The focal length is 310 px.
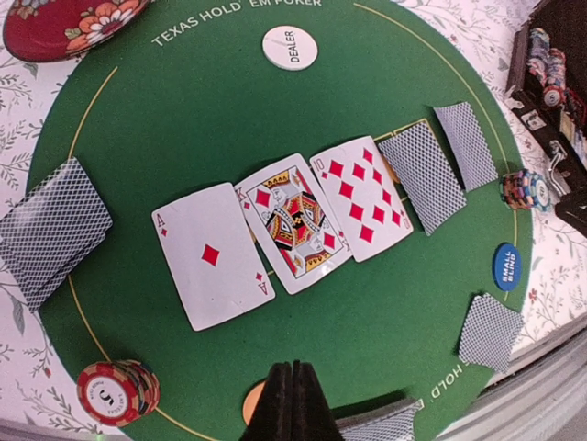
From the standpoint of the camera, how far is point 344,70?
24.8 centimetres

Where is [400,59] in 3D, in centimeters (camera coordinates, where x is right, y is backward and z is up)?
(10.7, -26.7, 15.3)

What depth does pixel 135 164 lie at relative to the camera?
198mm

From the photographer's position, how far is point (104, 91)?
0.652 feet

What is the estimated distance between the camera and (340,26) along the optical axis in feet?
0.840

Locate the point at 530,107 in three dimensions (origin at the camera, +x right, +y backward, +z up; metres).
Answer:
(0.282, -0.278, 0.129)

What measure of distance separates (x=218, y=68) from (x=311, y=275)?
17.1cm

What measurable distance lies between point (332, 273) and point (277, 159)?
91 millimetres

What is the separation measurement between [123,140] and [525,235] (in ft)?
1.290

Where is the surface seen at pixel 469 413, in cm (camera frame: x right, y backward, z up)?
(17.9, -23.6, -19.8)

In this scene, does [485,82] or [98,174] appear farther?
[485,82]

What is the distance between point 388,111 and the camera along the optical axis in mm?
252

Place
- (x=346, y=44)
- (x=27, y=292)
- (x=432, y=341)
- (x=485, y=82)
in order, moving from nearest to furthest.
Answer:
1. (x=27, y=292)
2. (x=432, y=341)
3. (x=346, y=44)
4. (x=485, y=82)

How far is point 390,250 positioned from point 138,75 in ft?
0.785

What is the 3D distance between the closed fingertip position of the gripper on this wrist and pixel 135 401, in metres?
0.112

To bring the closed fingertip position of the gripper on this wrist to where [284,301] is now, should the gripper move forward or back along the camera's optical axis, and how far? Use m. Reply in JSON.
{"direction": "forward", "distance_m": 0.115}

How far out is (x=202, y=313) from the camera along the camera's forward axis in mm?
190

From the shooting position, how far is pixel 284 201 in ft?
0.689

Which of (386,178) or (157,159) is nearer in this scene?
(157,159)

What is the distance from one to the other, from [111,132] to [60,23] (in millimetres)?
135

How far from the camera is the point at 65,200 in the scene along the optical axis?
0.175 metres

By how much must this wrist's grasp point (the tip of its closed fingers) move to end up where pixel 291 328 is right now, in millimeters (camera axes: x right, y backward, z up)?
(0, -114, -26)

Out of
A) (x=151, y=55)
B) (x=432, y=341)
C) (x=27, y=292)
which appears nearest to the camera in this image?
(x=27, y=292)

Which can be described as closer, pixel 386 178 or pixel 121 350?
pixel 121 350

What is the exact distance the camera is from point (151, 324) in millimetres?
186

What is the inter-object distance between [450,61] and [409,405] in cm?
34.0

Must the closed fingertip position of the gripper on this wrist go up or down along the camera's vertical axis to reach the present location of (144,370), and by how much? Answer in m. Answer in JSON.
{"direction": "down", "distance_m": 0.048}
